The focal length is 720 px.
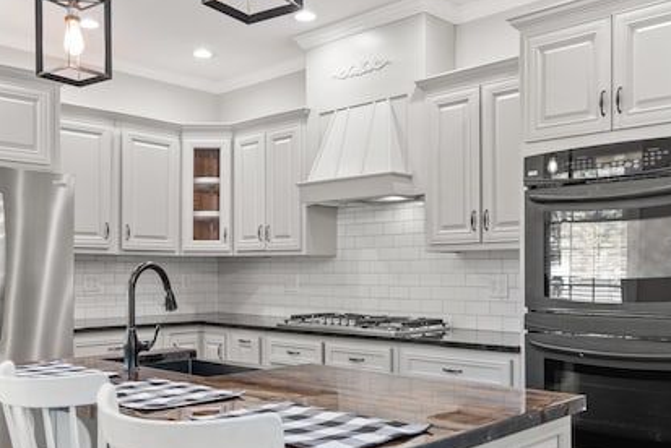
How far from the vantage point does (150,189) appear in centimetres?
522

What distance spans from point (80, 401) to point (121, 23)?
3.57 m

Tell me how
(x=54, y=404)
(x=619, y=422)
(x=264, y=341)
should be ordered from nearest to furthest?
(x=54, y=404), (x=619, y=422), (x=264, y=341)

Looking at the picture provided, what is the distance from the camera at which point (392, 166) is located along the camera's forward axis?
4.32 metres

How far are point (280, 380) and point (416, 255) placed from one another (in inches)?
102

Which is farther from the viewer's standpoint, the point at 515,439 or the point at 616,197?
the point at 616,197

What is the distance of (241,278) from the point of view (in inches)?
234

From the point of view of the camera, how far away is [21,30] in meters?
4.71

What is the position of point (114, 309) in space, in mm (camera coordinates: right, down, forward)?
(-1679, 646, 5396)

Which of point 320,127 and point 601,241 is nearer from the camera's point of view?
point 601,241

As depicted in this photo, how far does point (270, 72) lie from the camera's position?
567 centimetres

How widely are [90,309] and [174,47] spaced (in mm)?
1987

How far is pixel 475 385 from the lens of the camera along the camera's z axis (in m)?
2.23

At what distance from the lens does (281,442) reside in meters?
1.20

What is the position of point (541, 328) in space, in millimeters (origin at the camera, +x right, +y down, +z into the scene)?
(917, 469, 3258)

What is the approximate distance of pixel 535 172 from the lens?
11.0 feet

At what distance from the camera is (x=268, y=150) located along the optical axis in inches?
206

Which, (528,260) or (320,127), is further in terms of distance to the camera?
(320,127)

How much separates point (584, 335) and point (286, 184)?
2.55 m

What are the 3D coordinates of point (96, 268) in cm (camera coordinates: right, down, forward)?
(-177, 33, 528)

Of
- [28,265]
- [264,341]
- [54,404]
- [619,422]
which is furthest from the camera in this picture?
[264,341]

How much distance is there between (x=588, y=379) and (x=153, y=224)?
326 centimetres

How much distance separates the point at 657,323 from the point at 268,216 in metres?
2.93
